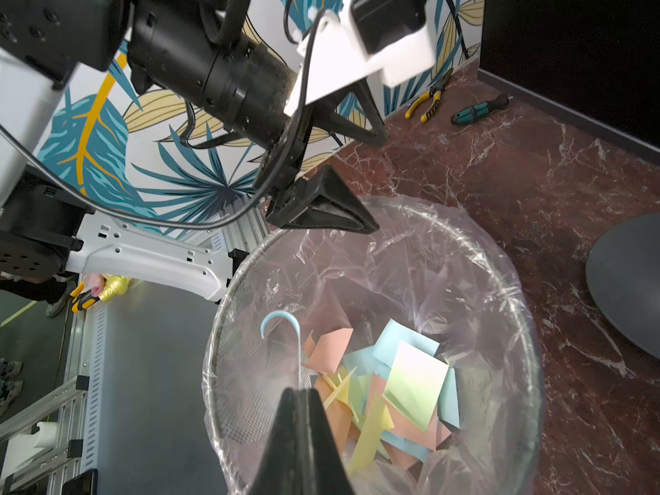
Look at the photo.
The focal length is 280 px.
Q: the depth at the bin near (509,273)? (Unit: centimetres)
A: 19.0 cm
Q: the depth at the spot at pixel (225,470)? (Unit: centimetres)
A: 18.8 cm
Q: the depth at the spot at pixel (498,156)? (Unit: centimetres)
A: 54.6 cm
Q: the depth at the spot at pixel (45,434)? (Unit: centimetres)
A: 55.7 cm
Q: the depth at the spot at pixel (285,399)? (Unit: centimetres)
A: 8.6 cm
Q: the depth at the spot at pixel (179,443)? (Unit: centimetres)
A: 47.3 cm
